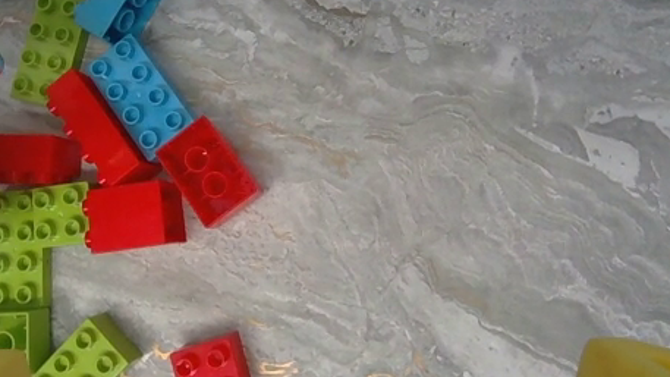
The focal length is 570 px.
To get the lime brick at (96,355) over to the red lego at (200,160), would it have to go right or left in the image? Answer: right
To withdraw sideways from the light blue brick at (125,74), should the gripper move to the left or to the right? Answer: right
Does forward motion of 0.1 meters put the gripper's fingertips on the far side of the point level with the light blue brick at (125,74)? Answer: No.
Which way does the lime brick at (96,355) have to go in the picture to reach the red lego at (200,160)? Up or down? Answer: up
